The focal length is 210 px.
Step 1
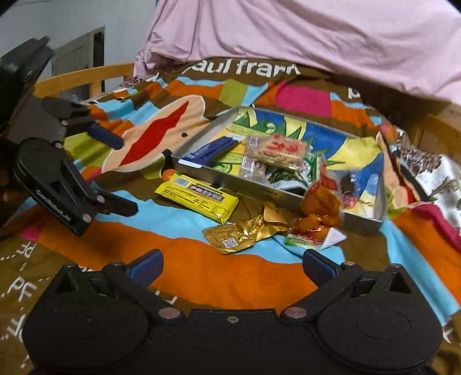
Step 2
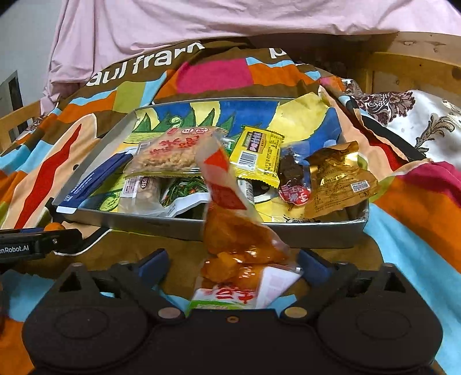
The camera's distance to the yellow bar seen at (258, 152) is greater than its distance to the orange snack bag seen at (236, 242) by 0.093 m.
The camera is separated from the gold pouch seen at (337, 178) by 0.160 m.
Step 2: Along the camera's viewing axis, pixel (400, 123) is 0.229 m out.
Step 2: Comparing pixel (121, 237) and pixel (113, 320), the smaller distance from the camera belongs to pixel (113, 320).
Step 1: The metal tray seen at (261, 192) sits 0.294 m from the camera.
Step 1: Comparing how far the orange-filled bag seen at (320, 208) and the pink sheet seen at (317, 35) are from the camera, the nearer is the orange-filled bag.
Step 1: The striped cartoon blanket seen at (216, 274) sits 0.192 m from the camera.
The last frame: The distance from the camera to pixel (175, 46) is 0.415 m.
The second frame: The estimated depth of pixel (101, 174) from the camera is 0.241 m.
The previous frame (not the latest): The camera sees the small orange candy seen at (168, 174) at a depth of 0.314 m.
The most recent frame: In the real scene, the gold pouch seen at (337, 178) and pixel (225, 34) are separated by 0.485 m, point to point.
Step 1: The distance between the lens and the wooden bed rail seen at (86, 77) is 0.498 m.
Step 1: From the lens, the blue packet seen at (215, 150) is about 0.366 m away.
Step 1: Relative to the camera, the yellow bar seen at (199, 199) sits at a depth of 0.274 m.
